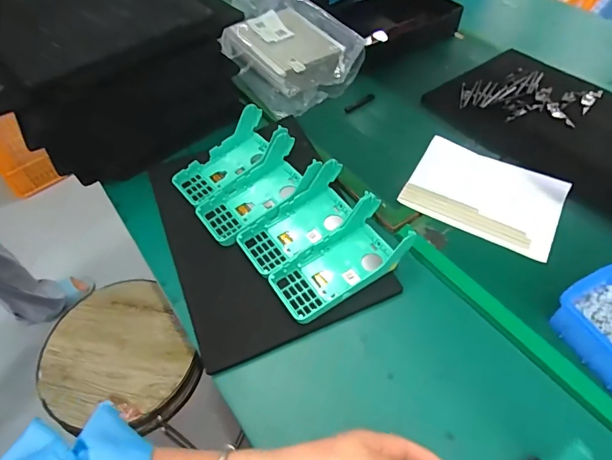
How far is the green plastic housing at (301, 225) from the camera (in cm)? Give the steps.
Edges: (242, 250), (342, 166)
Actual span ≈ 16.9 cm
Span in the image = √((342 − 242)² + (250 − 166)²) = 131 px
Focal length ≈ 400 px
Depth = focal length × actual span / span in the image = 400 × 16.9 / 131 = 51.6 cm
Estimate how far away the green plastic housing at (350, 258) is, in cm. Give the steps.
Edges: (305, 323), (413, 232)
Actual span ≈ 17.0 cm
Span in the image = √((413 − 305)² + (323 − 232)²) = 141 px
Depth = focal length × actual span / span in the image = 400 × 17.0 / 141 = 48.2 cm
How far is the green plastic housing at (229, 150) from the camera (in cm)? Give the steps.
Edges: (179, 191), (262, 111)
Actual span ≈ 16.8 cm
Span in the image = √((262 − 179)² + (191 − 111)²) = 115 px
Depth = focal length × actual span / span in the image = 400 × 16.8 / 115 = 58.4 cm
